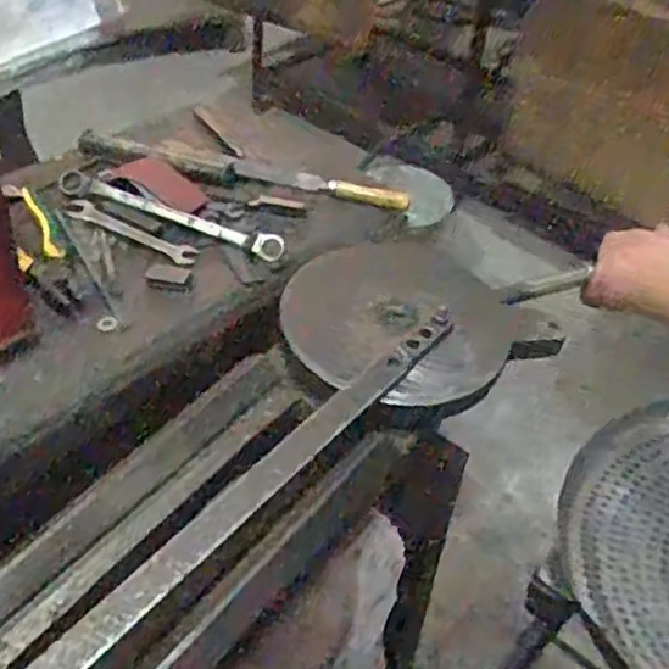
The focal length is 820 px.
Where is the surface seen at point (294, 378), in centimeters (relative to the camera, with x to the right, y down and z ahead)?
(-3.2, 3.4, 64.7)

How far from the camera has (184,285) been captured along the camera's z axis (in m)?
0.739

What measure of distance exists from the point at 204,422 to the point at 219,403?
0.061 feet

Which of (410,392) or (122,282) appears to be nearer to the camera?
(410,392)

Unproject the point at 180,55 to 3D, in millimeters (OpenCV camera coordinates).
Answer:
(-195, -354, 1015)

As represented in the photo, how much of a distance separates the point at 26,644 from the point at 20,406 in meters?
0.202

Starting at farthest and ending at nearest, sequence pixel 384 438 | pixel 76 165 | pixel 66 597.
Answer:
1. pixel 76 165
2. pixel 384 438
3. pixel 66 597

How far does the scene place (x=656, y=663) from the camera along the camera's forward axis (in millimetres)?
664

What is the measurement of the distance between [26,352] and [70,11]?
43.4 centimetres

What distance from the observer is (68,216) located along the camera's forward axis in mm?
799

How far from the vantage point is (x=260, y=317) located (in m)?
0.713

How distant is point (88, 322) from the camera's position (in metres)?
0.707

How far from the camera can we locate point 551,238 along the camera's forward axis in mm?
972

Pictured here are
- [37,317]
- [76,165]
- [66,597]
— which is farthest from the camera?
[76,165]

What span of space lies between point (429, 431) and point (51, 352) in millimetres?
317

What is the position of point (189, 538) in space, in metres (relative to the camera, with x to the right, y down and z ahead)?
(-0.091, 0.127, 0.516)

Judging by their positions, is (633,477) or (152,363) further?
(633,477)

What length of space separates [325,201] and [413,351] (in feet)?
0.769

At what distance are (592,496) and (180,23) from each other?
0.684 metres

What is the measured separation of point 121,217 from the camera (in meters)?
0.795

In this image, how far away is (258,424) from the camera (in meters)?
0.638

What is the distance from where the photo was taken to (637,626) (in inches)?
26.95

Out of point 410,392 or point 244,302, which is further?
point 244,302
